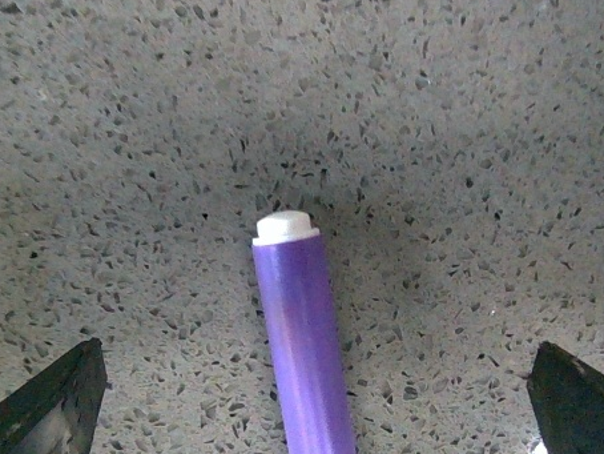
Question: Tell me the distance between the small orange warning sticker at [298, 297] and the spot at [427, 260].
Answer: not in view

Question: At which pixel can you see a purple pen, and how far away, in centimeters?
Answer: [307, 392], 11.6 centimeters

